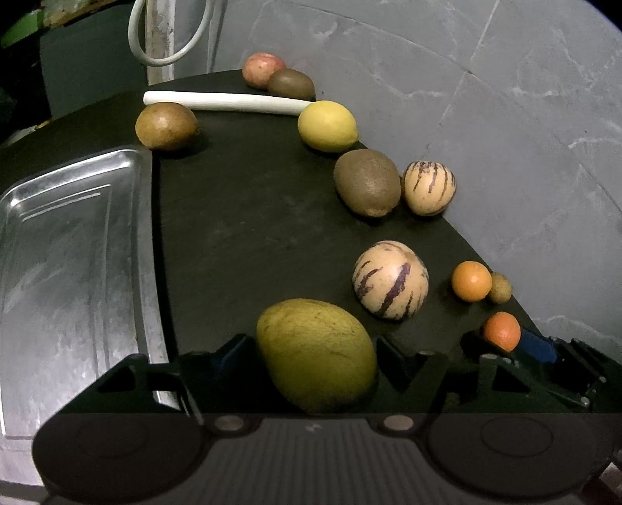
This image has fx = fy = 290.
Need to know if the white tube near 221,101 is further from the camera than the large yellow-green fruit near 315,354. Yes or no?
yes
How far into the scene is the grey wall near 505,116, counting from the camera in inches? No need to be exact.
7
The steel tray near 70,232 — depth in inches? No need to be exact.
7
